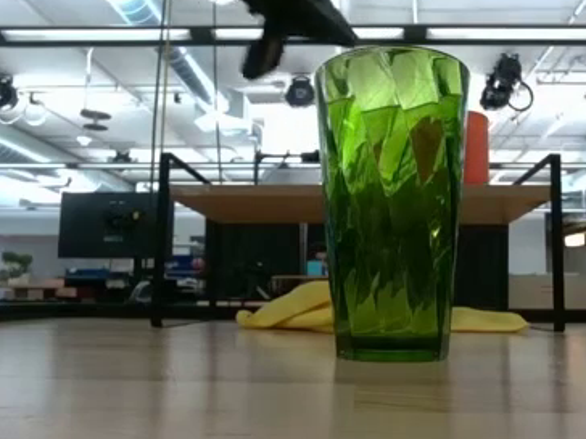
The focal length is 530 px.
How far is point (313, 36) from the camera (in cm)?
50.6
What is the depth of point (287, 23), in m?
0.500
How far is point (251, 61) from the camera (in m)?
0.535
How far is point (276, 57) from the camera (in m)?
0.584
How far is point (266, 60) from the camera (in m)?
0.558
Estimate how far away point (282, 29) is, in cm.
50.5
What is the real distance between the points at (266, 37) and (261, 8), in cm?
3.4
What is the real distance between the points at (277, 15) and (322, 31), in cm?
4.7
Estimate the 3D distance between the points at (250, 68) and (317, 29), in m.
0.085
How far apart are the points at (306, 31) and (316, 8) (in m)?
0.024
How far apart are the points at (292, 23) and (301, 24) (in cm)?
0.9
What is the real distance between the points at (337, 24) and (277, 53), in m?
0.109
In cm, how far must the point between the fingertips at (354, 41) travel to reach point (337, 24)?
2.4
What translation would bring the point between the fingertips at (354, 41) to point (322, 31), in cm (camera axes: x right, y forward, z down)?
-3.1, -0.8, -0.6
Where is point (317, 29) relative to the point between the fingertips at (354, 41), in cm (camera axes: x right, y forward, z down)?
-3.5, -0.9, -0.7
